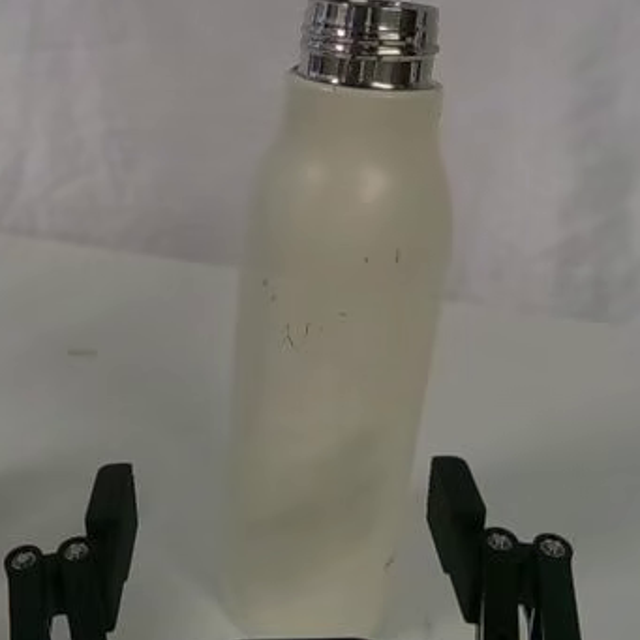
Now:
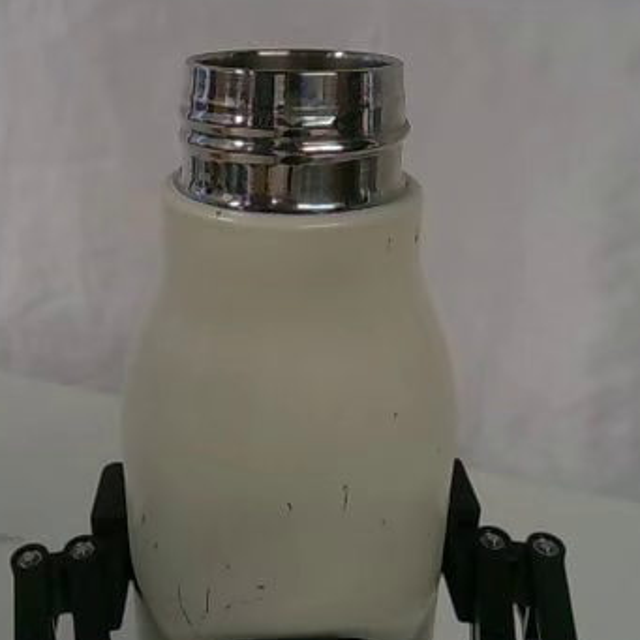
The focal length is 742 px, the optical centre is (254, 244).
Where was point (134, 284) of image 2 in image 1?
[154, 159]
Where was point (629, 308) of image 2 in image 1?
[593, 164]
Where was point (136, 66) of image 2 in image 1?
out of view
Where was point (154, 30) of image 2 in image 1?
out of view
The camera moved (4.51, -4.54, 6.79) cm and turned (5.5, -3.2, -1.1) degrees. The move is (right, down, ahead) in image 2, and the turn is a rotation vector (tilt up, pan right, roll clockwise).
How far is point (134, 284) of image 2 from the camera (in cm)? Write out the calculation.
Match in image 1: (154, 159)
Lens distortion: small
Without the rotation = (154, 159) rotated by (-5.5, 3.2, 1.1) degrees = (197, 229)
Parallax in x = 197 - 134 = 63 px
Pixels from centre = 197 - 254 = -57 px
Depth = (focal length * move right - pixels from centre * move ahead) / parallax = (742 * 4.51 - (-57) * 6.79) / 63 = (3346.42 - (-387.03)) / 63 = 3733.45 / 63 = 59.3 cm
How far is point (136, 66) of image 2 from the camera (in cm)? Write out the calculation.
Match in image 1: out of view, so can't triangulate
Depth by eye ~ 54.1 cm
